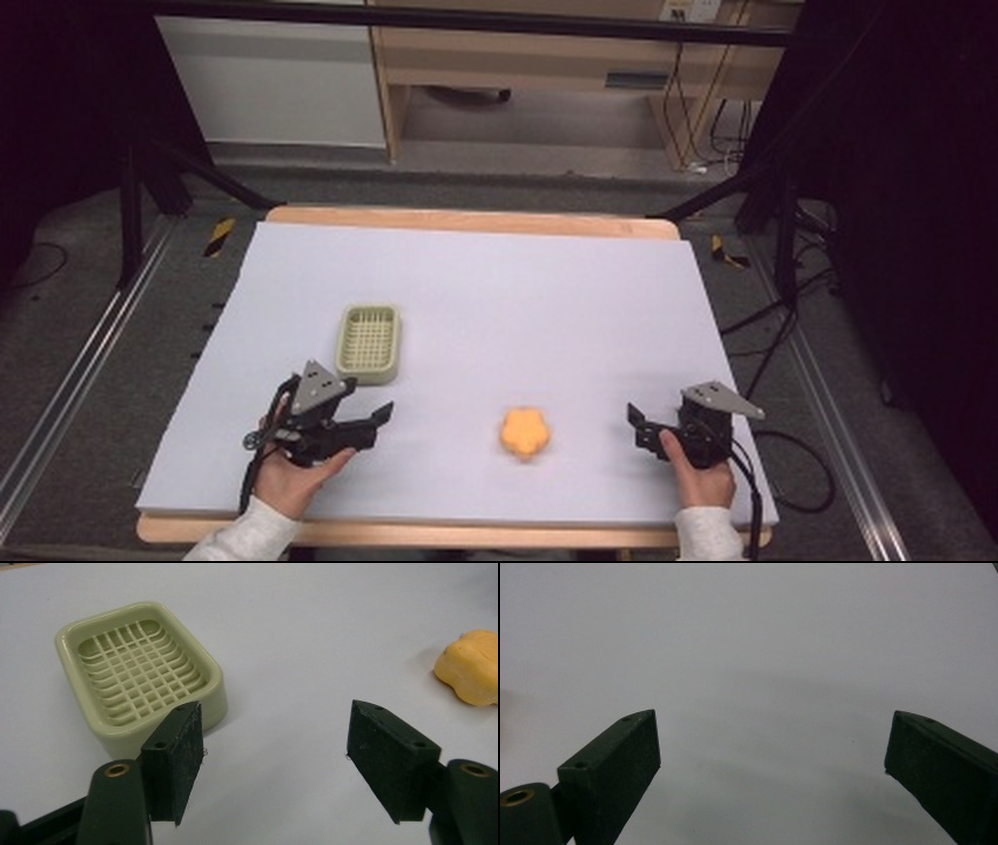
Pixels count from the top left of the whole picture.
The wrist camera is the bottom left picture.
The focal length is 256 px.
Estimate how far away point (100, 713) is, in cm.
14.7
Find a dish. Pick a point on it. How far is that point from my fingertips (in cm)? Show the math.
Where the fingertips would meet: at (270, 720), depth ≈ 11.4 cm
Dish: at (141, 668), depth ≈ 18.7 cm
Forward = object depth - fingertip depth = 18.7 - 11.4 = 7.3 cm
Right of the fingertips ≈ -8.9 cm
Down from the fingertips ≈ -3.3 cm
Distance = sqrt(forward^2 + right^2 + down^2) = sqrt(7.3^2 + (-8.9)^2 + (-3.3)^2) = 12.0 cm
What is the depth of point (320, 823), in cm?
14.3
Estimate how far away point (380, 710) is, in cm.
9.1
